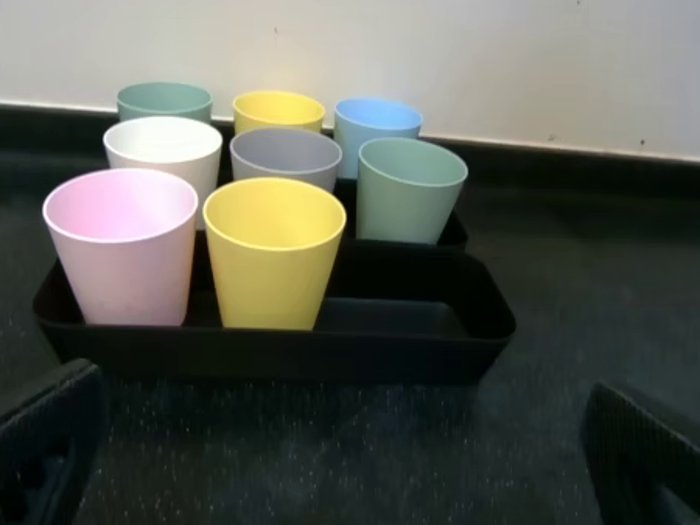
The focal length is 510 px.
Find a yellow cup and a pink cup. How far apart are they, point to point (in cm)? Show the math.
Yellow cup: at (274, 218), depth: about 29.3 cm
Pink cup: at (122, 211), depth: about 28.9 cm
Offset across the image: about 8.7 cm
Depth offset = 29.3 - 28.9 = 0.4 cm
Total distance = sqrt(offset across the image^2 + depth offset^2) = sqrt(8.7^2 + 0.4^2) = 8.7 cm
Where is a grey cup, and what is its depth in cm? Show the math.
Pixel: (274, 151)
Edges: (231, 150), (339, 163)
Size in the image = sqrt((339 - 231)^2 + (163 - 150)^2) = 109 px
Physical size: about 7.5 cm
Depth = focal length * physical size / size in the image = 510 * 7.5 / 109 = 35.1 cm
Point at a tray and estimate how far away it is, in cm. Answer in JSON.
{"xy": [416, 321], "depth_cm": 34.0}
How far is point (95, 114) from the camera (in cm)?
46.2
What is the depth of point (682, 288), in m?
0.407
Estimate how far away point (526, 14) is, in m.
0.435
